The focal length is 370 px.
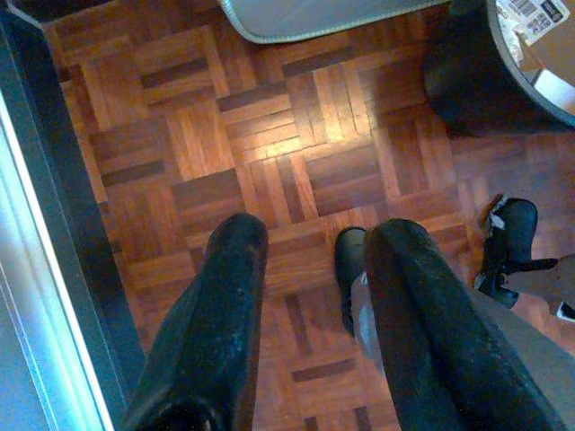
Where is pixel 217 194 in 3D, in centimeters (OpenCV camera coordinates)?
(-13.1, -3.6, 65.1)

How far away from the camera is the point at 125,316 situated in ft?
2.202

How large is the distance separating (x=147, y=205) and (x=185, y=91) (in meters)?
0.213

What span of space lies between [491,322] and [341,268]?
1.875 ft

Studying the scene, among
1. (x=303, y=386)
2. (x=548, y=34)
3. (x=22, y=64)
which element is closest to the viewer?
(x=548, y=34)

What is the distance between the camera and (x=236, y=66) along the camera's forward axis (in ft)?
2.036

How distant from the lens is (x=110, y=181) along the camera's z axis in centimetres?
65.9

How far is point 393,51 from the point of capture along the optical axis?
60.8 cm

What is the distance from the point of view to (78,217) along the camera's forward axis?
61.6 centimetres

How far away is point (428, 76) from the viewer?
0.583m

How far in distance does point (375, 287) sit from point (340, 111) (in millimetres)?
570

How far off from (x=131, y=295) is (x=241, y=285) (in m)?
0.702

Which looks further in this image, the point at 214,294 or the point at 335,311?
the point at 335,311

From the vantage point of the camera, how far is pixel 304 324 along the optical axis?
2.189 ft

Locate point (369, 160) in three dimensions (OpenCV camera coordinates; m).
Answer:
(0.136, -0.094, 0.636)

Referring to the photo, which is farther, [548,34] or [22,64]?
[22,64]

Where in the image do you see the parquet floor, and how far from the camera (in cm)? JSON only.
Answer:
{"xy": [225, 135], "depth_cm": 63.6}

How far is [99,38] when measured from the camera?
626 millimetres
